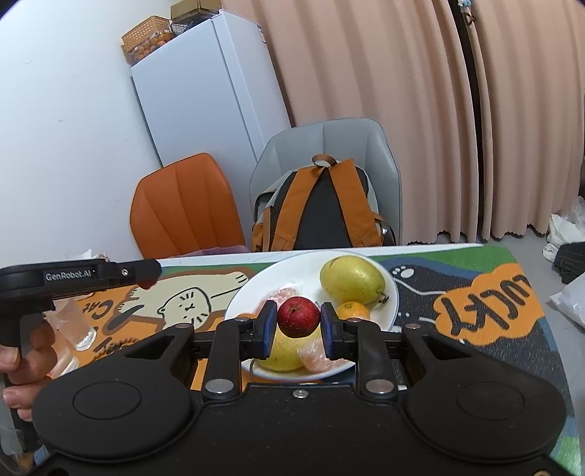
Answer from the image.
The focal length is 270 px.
Distance of the point at (302,21) relative to the point at (260,132)?
A. 113 centimetres
B. 278 centimetres
C. 72 centimetres
D. 177 centimetres
C
How far does the point at (80,226) lie from the point of view of this shot?
A. 75 centimetres
B. 48 centimetres
A
From this vantage point, how far off is the point at (302,21)?
A. 160 centimetres
B. 105 centimetres
C. 244 centimetres
B
